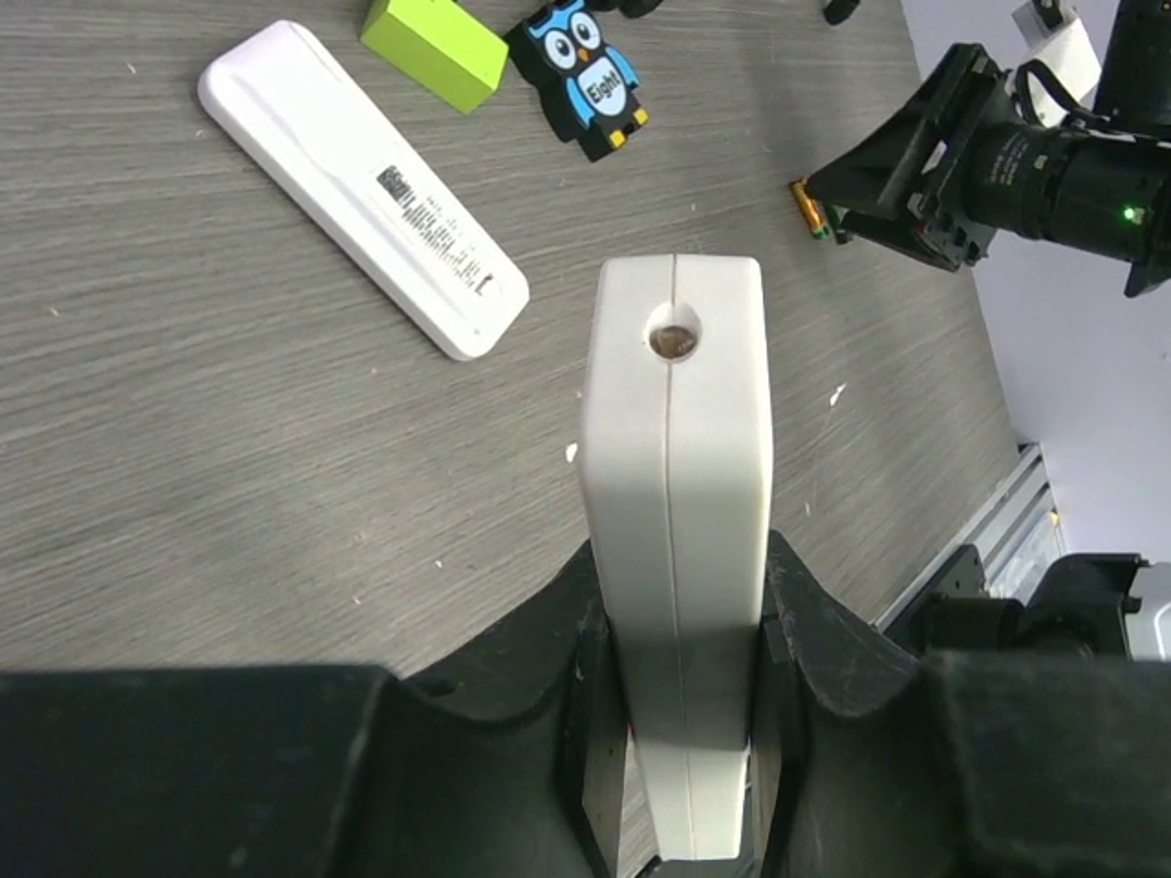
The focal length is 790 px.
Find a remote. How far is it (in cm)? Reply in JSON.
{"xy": [677, 421], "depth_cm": 7.9}
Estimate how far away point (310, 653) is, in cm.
27.1
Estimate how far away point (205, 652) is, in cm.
24.7
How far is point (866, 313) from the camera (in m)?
0.582
